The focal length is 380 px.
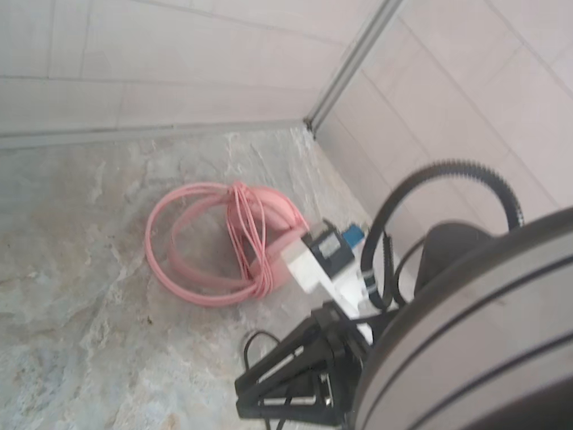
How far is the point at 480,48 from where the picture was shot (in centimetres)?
68.0

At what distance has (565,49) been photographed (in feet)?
1.90

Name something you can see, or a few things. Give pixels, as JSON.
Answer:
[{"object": "pink cable", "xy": [247, 245]}]

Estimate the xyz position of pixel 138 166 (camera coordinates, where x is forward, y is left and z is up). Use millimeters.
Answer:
(643, 218, 68)

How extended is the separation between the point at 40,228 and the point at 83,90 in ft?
0.65

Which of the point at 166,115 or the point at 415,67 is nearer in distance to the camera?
the point at 166,115

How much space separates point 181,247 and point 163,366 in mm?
165

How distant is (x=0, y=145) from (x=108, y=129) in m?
0.14

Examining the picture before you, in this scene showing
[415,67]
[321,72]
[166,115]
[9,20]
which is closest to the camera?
[9,20]

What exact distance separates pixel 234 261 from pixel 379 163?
0.45 metres

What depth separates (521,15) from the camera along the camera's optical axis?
0.62m

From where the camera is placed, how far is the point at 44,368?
0.44 meters

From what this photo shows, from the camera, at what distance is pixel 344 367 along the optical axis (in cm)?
28.4

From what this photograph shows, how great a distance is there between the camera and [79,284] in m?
0.50

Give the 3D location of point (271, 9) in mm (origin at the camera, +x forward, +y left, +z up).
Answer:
(659, 18, 317)

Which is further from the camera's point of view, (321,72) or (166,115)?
(321,72)

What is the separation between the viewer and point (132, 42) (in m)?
0.59

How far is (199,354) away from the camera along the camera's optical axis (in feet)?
1.67
